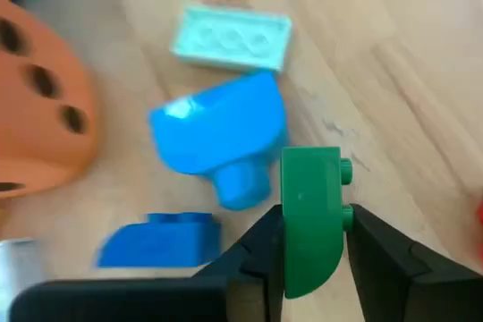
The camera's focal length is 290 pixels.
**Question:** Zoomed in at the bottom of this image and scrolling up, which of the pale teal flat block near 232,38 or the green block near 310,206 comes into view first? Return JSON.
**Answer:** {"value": "the green block"}

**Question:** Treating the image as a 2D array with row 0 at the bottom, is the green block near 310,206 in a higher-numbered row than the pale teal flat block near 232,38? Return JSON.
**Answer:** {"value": "no"}

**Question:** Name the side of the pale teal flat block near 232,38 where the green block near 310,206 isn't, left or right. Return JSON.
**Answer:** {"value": "left"}

